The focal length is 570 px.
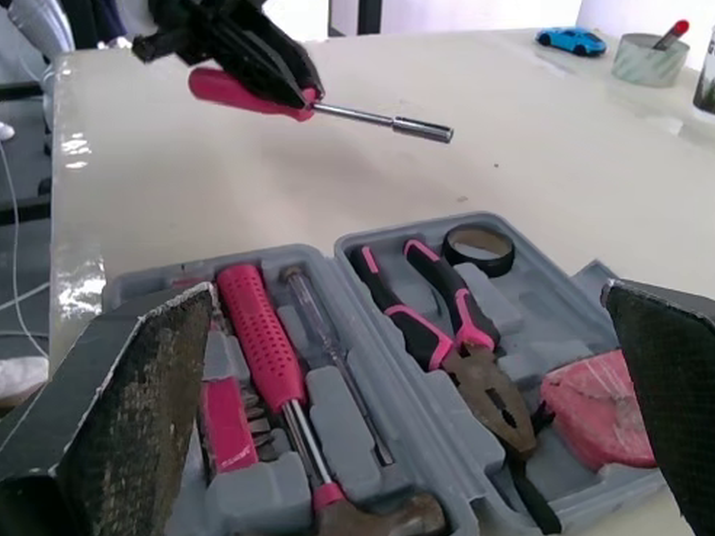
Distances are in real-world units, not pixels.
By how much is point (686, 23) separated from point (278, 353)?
0.614 metres

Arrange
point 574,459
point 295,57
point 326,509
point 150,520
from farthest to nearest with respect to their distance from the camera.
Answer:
point 295,57
point 574,459
point 326,509
point 150,520

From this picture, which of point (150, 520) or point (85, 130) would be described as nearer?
point (150, 520)

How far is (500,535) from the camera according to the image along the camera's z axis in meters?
0.221

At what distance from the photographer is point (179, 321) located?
3.36 inches

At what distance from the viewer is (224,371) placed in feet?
0.857

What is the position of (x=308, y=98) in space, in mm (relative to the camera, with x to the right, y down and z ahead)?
(-29, -102, 337)

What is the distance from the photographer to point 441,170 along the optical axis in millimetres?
462

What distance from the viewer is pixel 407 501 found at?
21.8 centimetres

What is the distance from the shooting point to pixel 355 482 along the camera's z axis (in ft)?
0.735

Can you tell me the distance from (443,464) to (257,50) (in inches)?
9.47

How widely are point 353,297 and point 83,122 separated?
0.345 metres

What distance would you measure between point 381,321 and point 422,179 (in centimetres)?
19.0

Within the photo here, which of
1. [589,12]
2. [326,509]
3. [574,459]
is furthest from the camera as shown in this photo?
[589,12]

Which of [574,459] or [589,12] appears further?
[589,12]

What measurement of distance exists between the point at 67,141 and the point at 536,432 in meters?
0.433

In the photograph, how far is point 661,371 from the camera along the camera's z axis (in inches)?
3.29

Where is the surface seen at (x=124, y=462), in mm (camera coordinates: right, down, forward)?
(-27, 23, 66)

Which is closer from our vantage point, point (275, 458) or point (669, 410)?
point (669, 410)

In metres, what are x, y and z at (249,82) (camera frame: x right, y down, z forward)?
(-0.063, -0.108, 0.329)

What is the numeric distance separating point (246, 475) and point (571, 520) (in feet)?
0.413

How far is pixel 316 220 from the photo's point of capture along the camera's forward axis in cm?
39.3

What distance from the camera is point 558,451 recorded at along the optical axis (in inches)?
9.69
